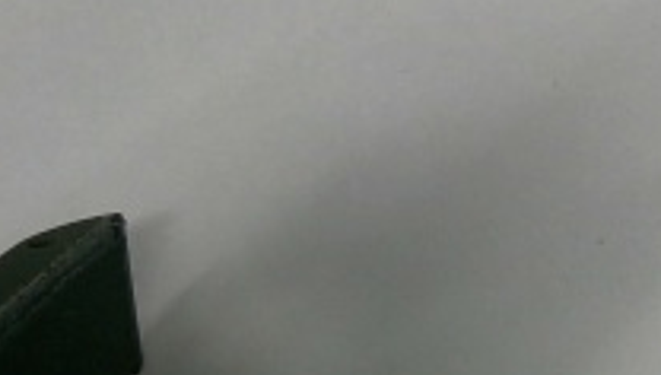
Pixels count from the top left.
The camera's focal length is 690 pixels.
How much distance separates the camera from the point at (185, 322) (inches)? 4.4 inches
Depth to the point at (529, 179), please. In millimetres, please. 113 millimetres
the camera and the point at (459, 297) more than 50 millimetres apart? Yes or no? Yes
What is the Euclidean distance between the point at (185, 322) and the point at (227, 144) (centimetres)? 3.2 centimetres
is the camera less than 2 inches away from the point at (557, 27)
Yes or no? No
